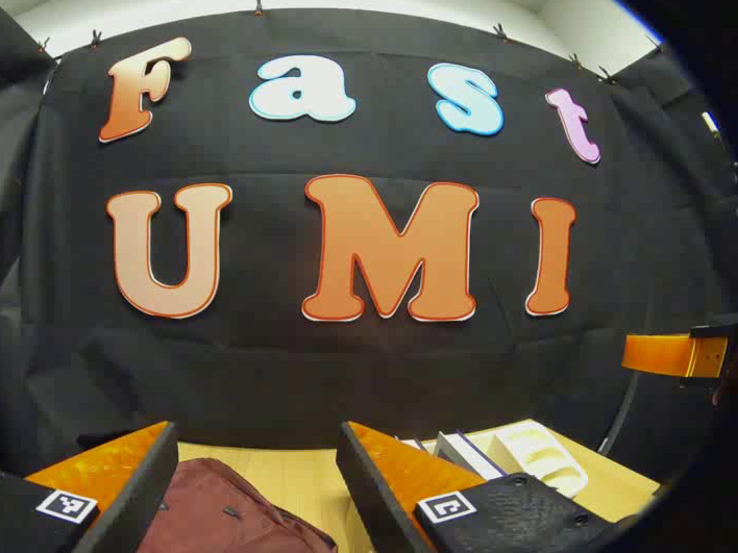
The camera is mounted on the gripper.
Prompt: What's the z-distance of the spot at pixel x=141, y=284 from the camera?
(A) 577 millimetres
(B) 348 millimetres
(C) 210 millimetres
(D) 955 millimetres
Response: A

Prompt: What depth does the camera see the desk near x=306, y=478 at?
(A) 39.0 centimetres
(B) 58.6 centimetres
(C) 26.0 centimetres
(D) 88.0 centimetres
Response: B

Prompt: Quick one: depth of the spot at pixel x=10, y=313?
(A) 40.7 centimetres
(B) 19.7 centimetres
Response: A

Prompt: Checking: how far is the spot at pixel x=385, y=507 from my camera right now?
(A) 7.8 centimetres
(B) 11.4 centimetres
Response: A

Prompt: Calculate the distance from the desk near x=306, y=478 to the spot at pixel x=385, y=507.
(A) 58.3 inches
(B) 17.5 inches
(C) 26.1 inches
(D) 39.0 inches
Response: C

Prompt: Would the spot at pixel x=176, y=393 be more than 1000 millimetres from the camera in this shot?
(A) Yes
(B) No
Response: B

